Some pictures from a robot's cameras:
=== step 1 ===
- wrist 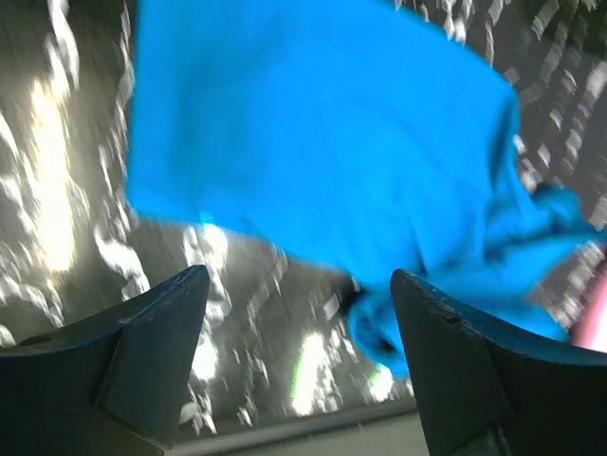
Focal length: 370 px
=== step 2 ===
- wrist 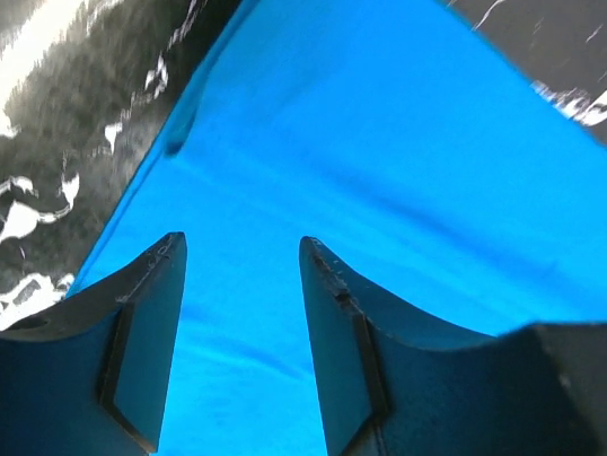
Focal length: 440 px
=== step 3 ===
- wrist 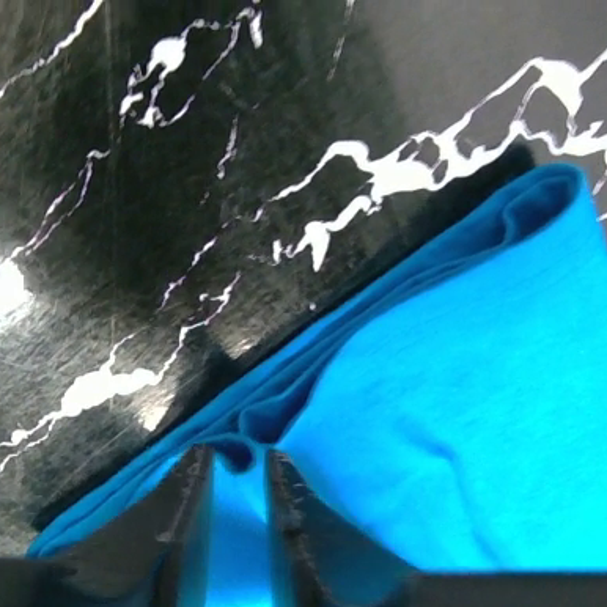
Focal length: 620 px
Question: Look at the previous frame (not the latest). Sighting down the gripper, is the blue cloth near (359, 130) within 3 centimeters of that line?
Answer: nope

